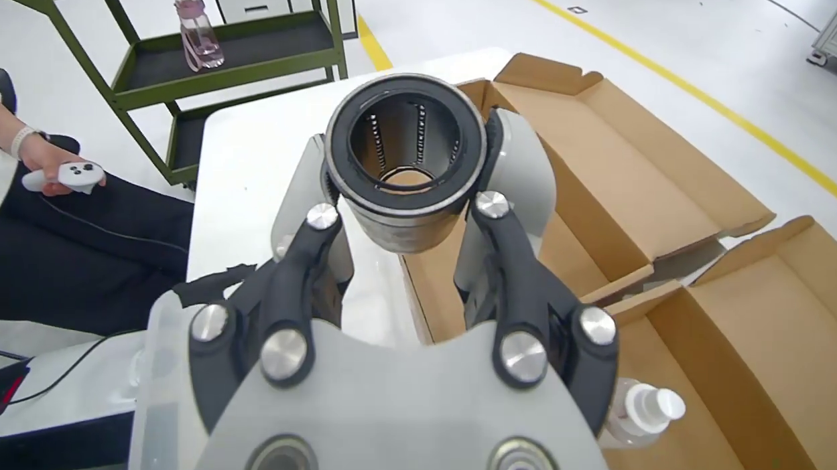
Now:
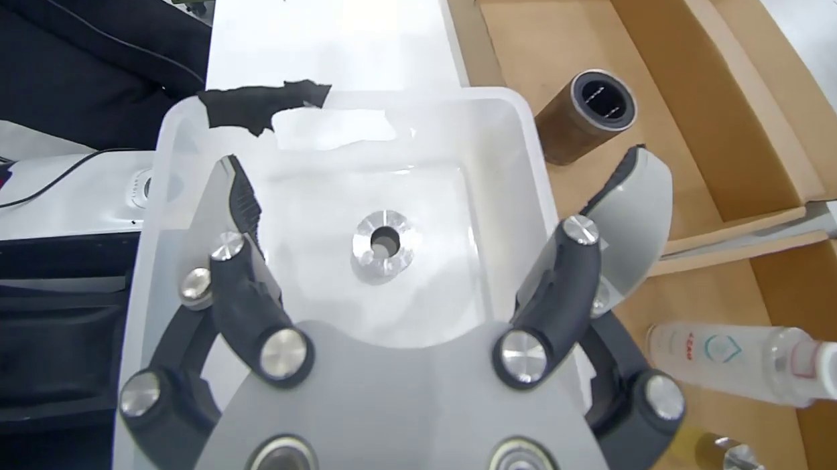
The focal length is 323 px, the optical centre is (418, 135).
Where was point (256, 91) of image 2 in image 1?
[209, 278]
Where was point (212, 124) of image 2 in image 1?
[184, 305]
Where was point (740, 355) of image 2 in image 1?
hidden
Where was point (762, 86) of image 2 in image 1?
[633, 158]
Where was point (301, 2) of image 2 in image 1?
[258, 187]
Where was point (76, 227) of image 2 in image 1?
[87, 413]
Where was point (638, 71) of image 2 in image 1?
hidden
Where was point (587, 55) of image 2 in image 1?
hidden
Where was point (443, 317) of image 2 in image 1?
hidden
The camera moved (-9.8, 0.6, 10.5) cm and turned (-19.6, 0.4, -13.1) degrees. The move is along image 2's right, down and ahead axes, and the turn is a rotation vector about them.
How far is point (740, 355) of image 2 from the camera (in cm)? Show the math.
Same point in image 1: hidden, so can't triangulate
Depth by eye ≈ 15.6 cm
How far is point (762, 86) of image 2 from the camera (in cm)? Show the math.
Same point in image 1: (633, 158)
Lens distortion: too large to triangulate
Depth by eye ≈ 35.2 cm
